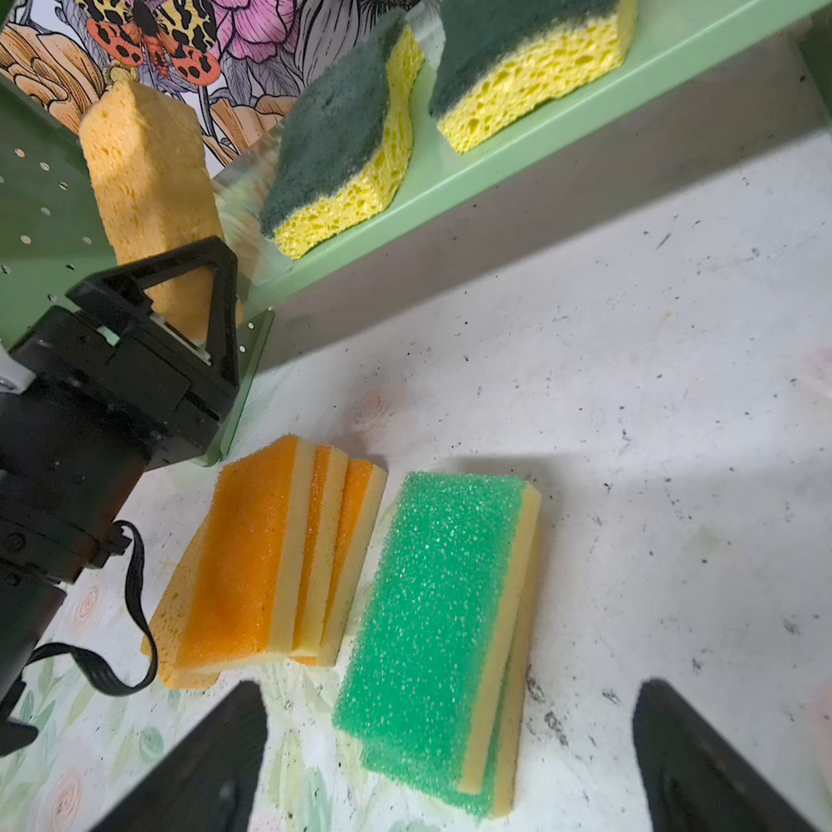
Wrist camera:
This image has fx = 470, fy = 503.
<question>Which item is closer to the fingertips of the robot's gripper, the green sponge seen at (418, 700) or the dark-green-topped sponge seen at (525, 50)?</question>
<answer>The green sponge.</answer>
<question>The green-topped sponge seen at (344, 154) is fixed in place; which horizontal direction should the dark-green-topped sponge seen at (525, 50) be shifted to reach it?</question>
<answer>Left.</answer>
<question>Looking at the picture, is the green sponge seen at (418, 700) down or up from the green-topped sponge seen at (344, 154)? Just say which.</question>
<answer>Down.</answer>
